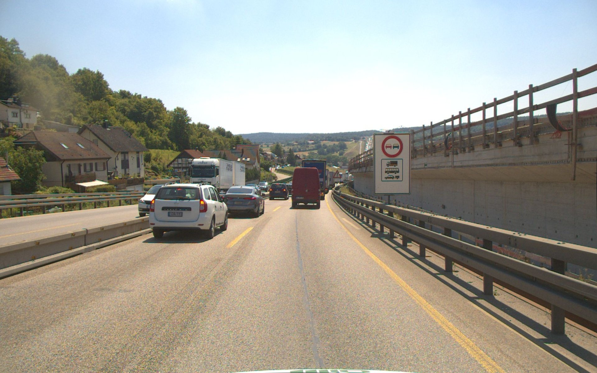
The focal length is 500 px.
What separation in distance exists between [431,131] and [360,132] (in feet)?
34.6

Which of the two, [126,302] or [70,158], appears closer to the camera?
[126,302]

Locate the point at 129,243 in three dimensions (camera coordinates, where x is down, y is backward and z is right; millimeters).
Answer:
(1513, -13275, -4595)

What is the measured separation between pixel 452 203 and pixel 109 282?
22.0 meters

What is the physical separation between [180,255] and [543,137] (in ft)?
35.7

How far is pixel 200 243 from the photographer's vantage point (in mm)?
13378

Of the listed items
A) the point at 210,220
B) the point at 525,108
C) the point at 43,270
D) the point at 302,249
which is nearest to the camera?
the point at 43,270

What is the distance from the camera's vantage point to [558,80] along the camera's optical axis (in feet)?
45.1

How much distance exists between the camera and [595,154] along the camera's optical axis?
12338mm

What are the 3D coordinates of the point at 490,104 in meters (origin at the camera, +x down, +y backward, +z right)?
(-2.77, -18.44, 6.87)

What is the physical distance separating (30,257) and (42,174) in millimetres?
67263

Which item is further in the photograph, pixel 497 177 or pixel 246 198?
pixel 246 198

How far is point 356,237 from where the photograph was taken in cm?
1542

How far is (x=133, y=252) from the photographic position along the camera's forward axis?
1157 centimetres

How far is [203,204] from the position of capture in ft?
44.1

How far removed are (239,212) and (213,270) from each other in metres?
14.0

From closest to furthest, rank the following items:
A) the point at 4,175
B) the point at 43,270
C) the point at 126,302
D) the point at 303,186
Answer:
1. the point at 126,302
2. the point at 43,270
3. the point at 303,186
4. the point at 4,175

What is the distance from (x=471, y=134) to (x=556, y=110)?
7.38m

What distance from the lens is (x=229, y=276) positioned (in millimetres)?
8578

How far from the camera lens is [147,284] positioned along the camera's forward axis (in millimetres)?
7738

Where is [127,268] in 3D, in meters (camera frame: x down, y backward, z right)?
(1.50, -9.23, -3.24)

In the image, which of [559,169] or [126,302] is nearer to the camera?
[126,302]

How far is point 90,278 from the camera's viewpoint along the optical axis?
8.22 metres
